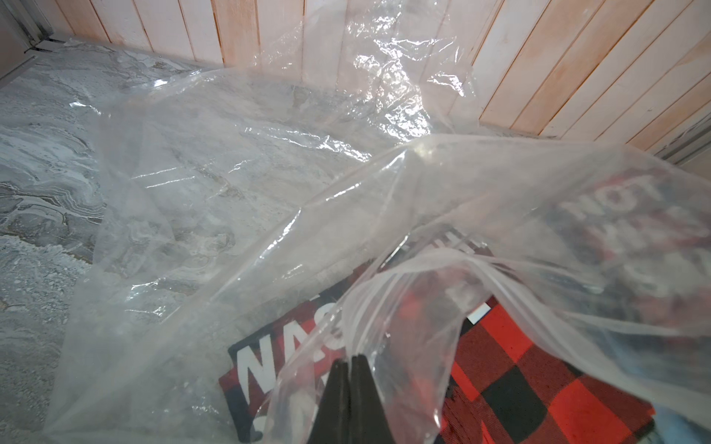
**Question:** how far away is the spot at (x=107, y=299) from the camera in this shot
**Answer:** 0.212 meters

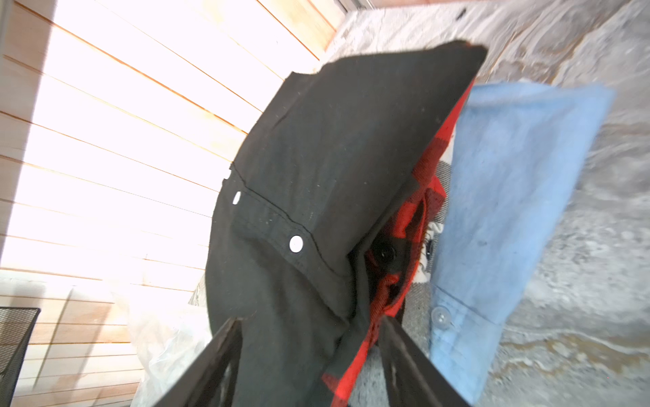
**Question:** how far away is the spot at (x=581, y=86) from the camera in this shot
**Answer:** 0.143 meters

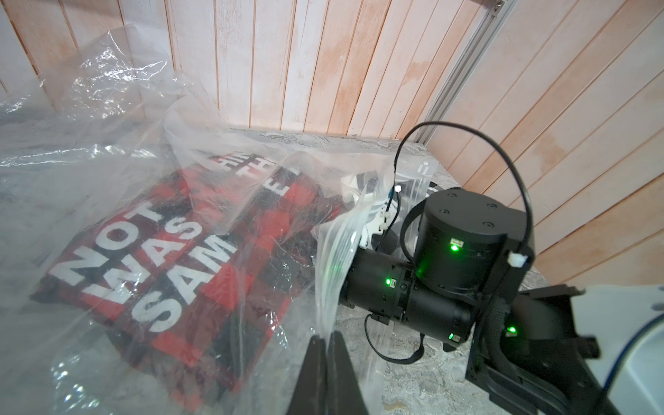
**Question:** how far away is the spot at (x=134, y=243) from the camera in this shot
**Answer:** 0.221 meters

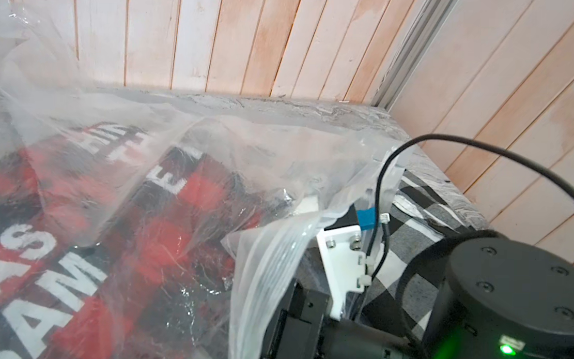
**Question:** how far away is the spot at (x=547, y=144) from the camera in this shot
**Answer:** 0.583 meters

